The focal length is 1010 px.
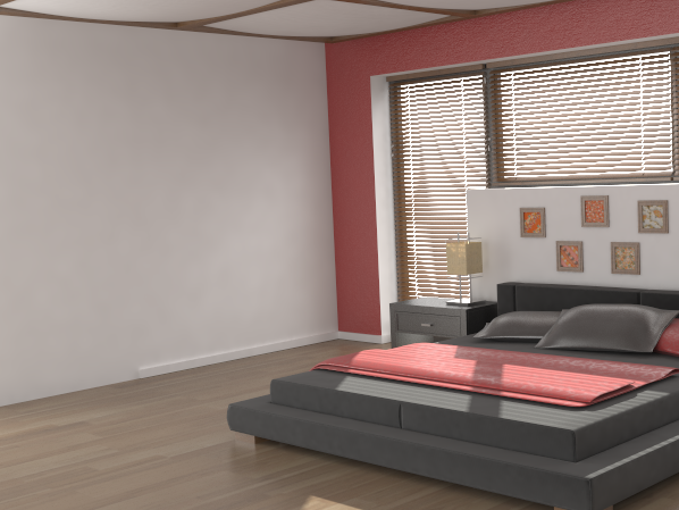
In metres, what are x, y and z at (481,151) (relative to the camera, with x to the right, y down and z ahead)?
(1.04, -0.75, 7.31)

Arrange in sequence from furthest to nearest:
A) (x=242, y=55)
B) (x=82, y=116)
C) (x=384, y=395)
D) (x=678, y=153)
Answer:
(x=242, y=55), (x=82, y=116), (x=678, y=153), (x=384, y=395)

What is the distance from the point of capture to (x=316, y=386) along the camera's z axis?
496 cm

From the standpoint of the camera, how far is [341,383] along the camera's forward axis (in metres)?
5.00

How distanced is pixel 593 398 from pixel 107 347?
3.73 m

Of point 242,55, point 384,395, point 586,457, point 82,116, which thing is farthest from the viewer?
point 242,55

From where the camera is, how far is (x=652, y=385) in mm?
4585

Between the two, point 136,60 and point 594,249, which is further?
point 136,60

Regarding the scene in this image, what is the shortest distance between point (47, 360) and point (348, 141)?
9.60 feet

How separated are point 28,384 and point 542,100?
12.8 ft

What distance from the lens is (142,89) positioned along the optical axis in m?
7.01

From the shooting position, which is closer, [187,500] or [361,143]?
[187,500]

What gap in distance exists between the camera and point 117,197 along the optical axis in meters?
6.89

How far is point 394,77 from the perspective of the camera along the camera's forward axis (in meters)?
7.85

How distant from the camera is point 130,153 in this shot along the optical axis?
6950 millimetres

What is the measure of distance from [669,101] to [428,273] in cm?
237

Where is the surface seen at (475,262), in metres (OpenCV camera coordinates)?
(0.93, 0.05, 6.83)

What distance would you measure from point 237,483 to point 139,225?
2.96 meters

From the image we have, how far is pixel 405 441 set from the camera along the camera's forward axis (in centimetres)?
433

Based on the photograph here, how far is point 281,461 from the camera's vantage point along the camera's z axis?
15.7 ft

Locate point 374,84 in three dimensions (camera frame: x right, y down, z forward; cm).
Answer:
(27, -133, 785)

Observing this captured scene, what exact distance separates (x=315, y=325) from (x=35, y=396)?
241 centimetres

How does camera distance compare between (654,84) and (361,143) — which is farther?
(361,143)
